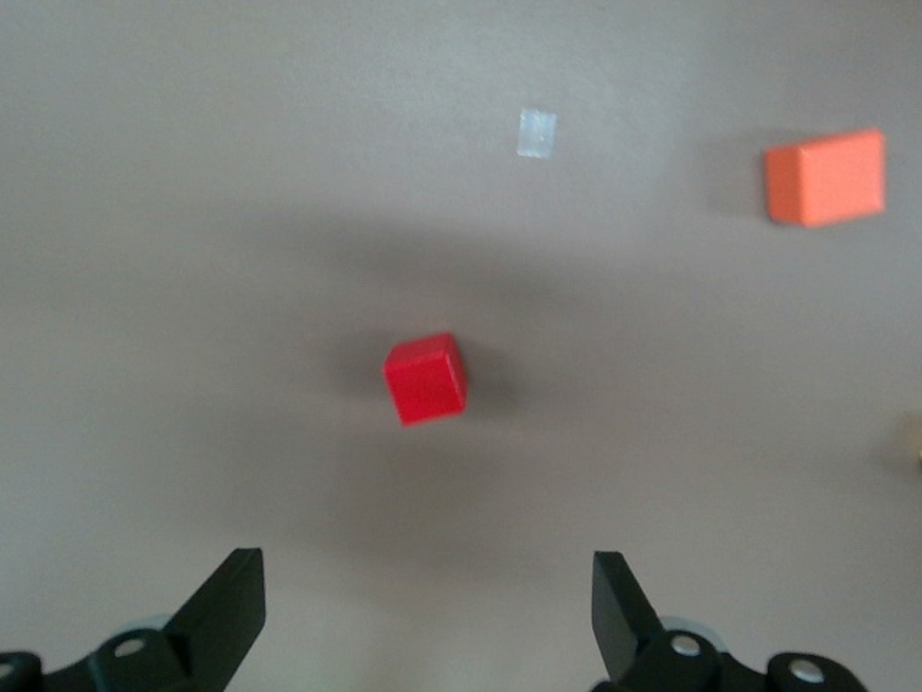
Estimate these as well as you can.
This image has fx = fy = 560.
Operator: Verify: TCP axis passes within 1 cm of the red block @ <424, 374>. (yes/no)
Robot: No.
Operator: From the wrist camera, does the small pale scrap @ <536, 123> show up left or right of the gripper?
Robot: For the small pale scrap @ <536, 123>, it's right.
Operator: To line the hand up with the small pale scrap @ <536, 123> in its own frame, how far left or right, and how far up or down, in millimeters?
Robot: You'd move 59 mm right and 201 mm up.
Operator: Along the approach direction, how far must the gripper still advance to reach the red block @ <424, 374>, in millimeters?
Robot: 241 mm forward.
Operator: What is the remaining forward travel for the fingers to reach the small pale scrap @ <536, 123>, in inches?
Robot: Still 9.6 in.
